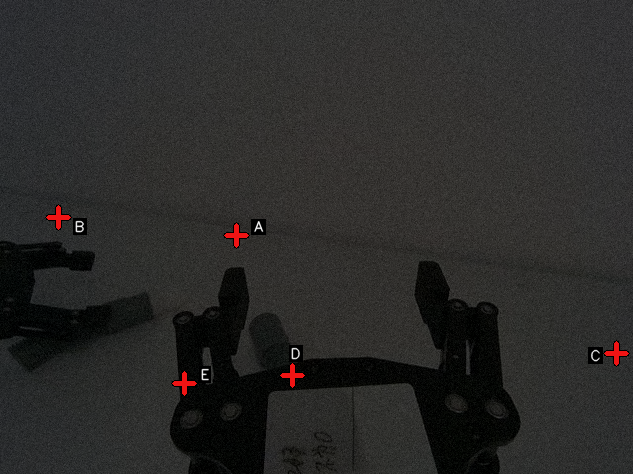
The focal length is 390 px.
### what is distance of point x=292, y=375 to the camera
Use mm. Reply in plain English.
About 115 mm from the camera.

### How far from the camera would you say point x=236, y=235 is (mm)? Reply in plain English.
That's 487 mm.

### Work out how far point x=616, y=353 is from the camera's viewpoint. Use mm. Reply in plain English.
About 354 mm.

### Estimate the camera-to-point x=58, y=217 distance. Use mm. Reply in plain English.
Point x=58, y=217 sits about 496 mm away.

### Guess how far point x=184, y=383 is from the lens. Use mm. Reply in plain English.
Its depth is about 121 mm.

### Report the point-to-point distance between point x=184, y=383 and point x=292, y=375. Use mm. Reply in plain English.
~35 mm

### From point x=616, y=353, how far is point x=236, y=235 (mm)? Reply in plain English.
Straight line: 414 mm.

